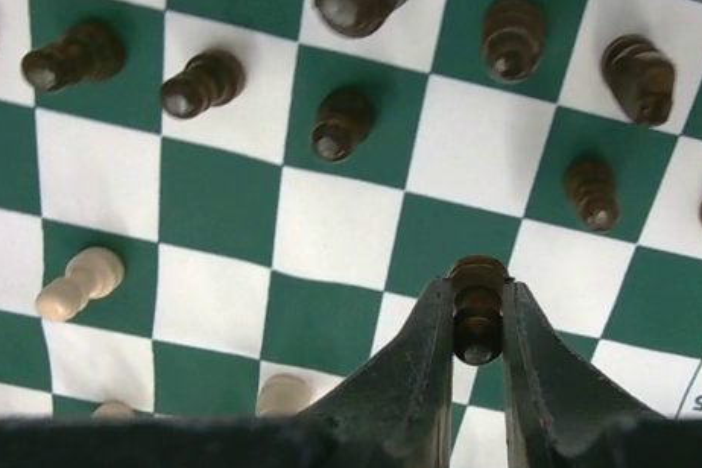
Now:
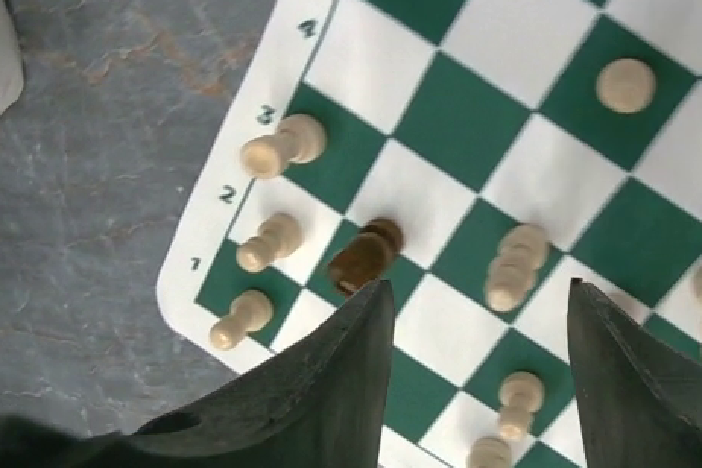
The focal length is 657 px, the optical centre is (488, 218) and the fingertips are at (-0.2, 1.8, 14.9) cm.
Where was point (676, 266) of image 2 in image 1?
[247, 393]
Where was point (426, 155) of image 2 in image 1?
out of view
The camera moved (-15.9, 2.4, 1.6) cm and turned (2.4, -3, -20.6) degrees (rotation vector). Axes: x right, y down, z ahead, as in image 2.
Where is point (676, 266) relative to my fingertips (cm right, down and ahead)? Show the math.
Match in image 1: (247, 393)
Lens distortion: small
Without the rotation = (247, 393) rotated by (-2.4, 3, 20.6) degrees = (233, 329)
Shift in x = 233 - 676 = -443 px
Pixels from centre = 233 - 488 = -255 px
Depth = (focal length × move right - pixels from centre × move ahead) / shift = (657 × (-15.9) - (-255) × 1.6) / (-443) = (-10446.3 - (-408)) / (-443) = -10038.3 / (-443) = 22.7 cm
Right of the camera = (x - centre x) × depth / focal length = (676 - 488) × 22.7 / 657 = 6.5 cm
Down from the camera = (y - centre y) × depth / focal length = (266 - 218) × 22.7 / 657 = 1.7 cm
From the fingertips = (right, down, depth) - fingertips = (6.5, 1.7, 22.7) - (-0.2, 1.8, 14.9) = (6.7, -0.1, 7.8) cm
Between the fingers? no
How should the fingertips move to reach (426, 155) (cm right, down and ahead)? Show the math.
Match in image 1: out of view, so can't triangulate
Depth by eye ≈ 22.8 cm
Right of the camera = (x - centre x) × depth / focal length = (426 - 488) × 22.8 / 657 = -2.2 cm
Down from the camera = (y - centre y) × depth / focal length = (155 - 218) × 22.8 / 657 = -2.2 cm
From the fingertips = (right, down, depth) - fingertips = (-2.2, -2.2, 22.8) - (-0.2, 1.8, 14.9) = (-2.0, -4.0, 7.9) cm
Between the fingers? no
